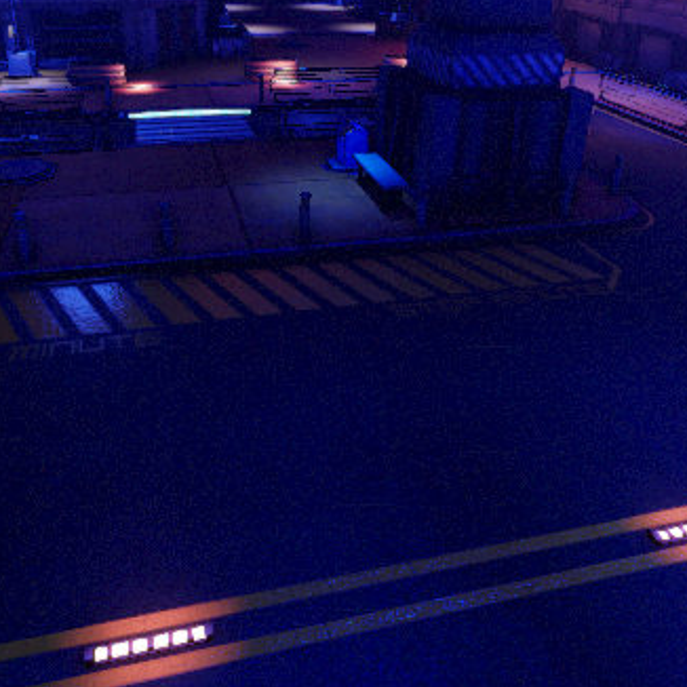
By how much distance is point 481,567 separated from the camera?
26.4 ft

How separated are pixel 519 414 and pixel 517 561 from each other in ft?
8.44

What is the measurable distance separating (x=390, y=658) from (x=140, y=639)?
7.93 ft

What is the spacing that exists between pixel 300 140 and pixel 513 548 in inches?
595

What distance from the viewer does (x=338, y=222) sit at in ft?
49.8

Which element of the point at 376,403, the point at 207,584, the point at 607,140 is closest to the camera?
the point at 207,584

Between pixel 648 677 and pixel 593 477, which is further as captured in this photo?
pixel 593 477

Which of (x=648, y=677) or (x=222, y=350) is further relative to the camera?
(x=222, y=350)

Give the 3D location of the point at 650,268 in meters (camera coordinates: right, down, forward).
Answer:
(6.34, -1.66, 14.28)

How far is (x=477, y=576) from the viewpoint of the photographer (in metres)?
7.95

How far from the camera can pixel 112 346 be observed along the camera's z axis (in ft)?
36.4

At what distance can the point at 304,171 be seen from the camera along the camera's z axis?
17.9 metres

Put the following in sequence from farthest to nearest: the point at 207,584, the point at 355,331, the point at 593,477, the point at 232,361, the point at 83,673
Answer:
the point at 355,331 > the point at 232,361 > the point at 593,477 > the point at 207,584 > the point at 83,673

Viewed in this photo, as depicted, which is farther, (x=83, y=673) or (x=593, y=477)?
(x=593, y=477)

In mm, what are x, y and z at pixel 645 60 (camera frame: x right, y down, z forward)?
(13827, -13056, 29683)

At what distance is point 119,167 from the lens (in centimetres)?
1768

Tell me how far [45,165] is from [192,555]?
13379 millimetres

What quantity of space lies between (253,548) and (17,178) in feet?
42.2

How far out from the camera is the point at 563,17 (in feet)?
111

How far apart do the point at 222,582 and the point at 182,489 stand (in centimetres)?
142

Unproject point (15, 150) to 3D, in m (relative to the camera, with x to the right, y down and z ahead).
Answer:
(-9.91, -5.83, 19.15)

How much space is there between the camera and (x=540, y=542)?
27.4 ft

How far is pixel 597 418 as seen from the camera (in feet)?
33.5
